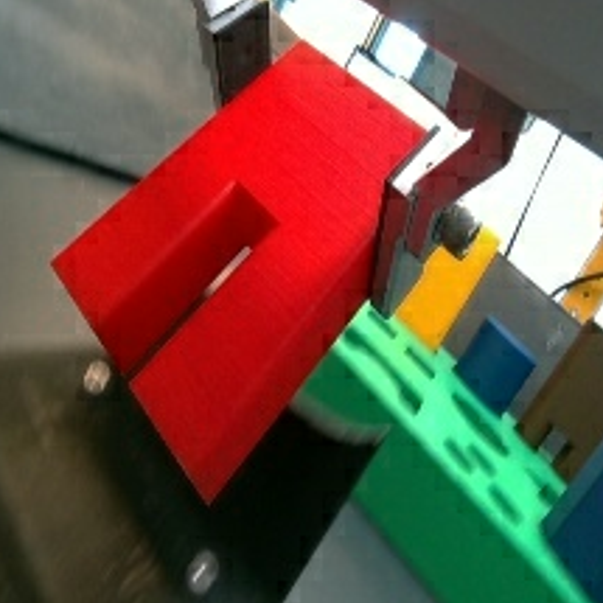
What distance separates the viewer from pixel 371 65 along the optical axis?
7.894 feet

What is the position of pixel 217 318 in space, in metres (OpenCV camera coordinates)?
(-0.022, 0.003, 0.116)

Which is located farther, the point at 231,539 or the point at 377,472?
the point at 377,472

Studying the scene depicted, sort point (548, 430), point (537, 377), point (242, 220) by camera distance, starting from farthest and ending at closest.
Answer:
1. point (537, 377)
2. point (548, 430)
3. point (242, 220)

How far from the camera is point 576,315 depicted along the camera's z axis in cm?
54.8

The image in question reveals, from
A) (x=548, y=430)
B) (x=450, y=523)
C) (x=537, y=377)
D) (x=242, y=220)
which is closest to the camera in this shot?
(x=242, y=220)

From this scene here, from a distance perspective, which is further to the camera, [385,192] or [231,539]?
[231,539]

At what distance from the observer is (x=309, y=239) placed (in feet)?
0.407

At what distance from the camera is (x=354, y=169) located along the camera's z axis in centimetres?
13.4

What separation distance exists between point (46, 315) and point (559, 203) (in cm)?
282.3

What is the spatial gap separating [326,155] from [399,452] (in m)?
0.161

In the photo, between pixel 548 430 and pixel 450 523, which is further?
pixel 548 430

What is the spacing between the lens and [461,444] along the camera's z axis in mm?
285

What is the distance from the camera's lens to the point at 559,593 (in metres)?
0.226

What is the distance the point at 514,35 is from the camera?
0.210ft

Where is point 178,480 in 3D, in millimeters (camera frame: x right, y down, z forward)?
(-51, 55, 179)

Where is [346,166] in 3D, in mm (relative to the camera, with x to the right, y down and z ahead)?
(14, -31, 135)

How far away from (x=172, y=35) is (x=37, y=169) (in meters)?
0.209

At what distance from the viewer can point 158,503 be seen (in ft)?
0.544

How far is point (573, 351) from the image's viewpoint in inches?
15.10

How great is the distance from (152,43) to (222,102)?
318mm

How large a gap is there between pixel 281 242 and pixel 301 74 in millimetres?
55

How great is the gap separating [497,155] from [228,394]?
74 millimetres
